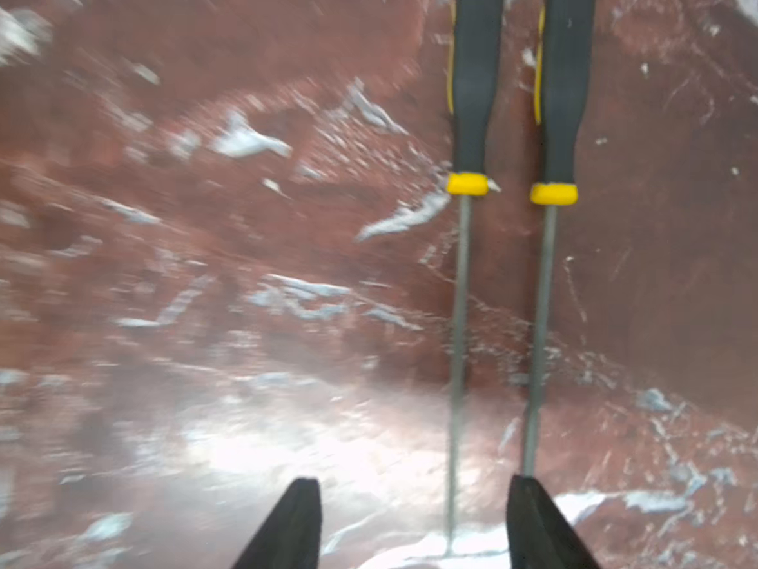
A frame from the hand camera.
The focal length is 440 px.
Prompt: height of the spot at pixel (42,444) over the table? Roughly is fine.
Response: Its height is 0 cm.

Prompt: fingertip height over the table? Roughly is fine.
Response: I'd estimate 6 cm.

